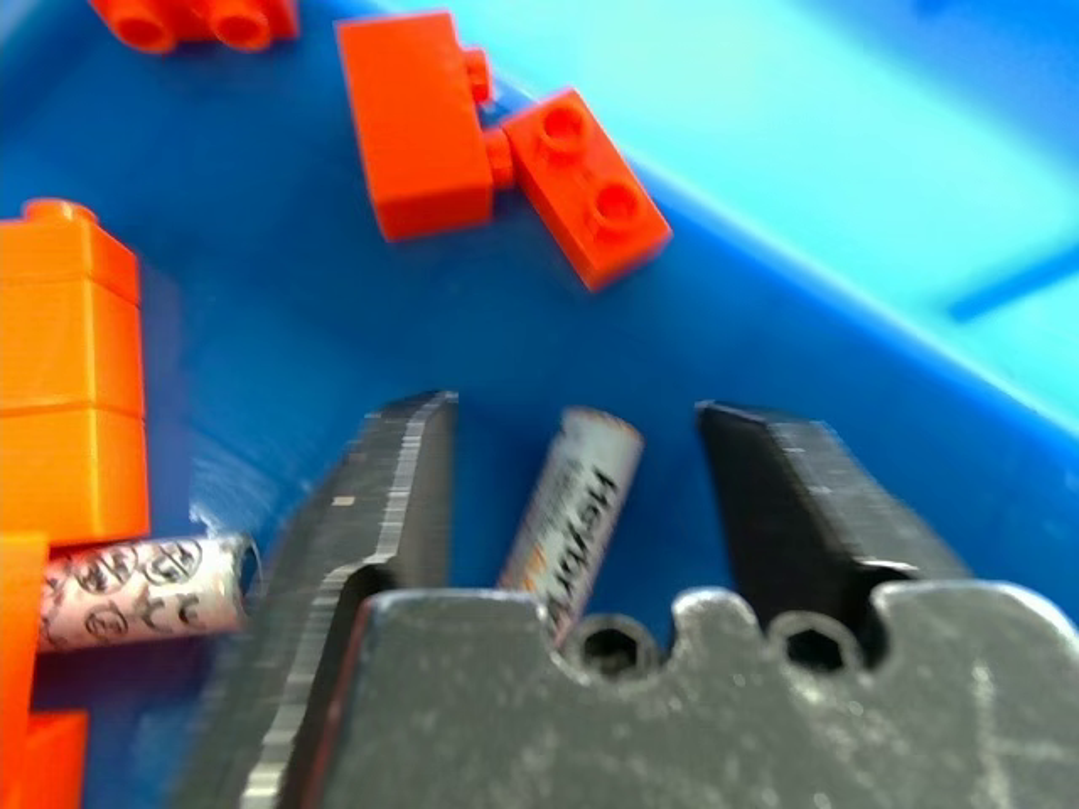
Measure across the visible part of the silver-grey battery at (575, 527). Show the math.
Physical size ≈ 1.4 cm
Edge pixels: (527, 509), (609, 540)
Apparent size = √((609 − 527)² + (540 − 509)²) = 88 px
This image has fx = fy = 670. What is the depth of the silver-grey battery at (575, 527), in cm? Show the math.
Distance = focal length × physical size / apparent size = 670 × 1.4 / 88 = 10.7 cm
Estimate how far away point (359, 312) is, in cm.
11.1
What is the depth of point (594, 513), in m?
0.105
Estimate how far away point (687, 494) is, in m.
0.111
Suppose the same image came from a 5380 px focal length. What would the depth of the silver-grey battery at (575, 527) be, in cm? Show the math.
Distance = focal length × physical size / apparent size = 5380 × 1.4 / 88 = 85.6 cm
